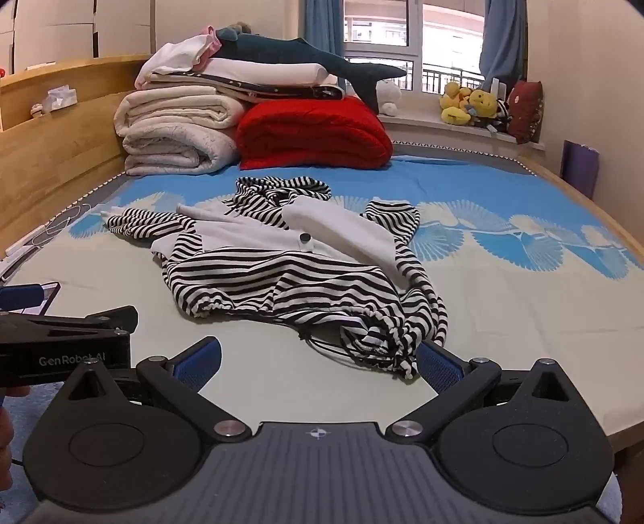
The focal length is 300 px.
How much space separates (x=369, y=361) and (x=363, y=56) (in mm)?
2146

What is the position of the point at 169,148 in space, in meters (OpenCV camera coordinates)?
(-0.590, -0.473, 1.001)

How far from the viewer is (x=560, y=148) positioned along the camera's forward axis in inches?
40.92

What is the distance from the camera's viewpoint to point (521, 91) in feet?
3.613

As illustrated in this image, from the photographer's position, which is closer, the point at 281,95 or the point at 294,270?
the point at 294,270

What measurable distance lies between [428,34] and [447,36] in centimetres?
14.6

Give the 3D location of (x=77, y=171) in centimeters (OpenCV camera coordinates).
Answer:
(-95.7, -38.9, 84.5)

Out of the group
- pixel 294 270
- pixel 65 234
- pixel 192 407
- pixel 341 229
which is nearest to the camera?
pixel 192 407

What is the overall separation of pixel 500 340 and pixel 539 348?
0.219 feet

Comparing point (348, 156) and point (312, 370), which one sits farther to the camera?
point (348, 156)

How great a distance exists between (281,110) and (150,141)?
56.0 centimetres

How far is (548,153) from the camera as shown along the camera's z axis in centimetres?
112.9

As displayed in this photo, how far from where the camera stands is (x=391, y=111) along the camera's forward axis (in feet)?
4.119

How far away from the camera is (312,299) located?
414 millimetres

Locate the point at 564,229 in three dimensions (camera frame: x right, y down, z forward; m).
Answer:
(0.689, -0.115, 0.634)

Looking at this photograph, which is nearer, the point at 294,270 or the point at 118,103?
the point at 294,270

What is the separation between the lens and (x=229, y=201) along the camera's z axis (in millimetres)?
740

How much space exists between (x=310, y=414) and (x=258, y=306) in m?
0.187

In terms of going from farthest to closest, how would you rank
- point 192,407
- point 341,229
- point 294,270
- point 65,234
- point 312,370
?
1. point 65,234
2. point 341,229
3. point 294,270
4. point 312,370
5. point 192,407

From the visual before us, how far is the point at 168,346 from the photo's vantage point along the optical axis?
373 mm

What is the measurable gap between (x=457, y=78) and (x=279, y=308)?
220.1cm

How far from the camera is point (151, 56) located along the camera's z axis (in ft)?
3.435

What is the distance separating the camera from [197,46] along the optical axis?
34.09 inches
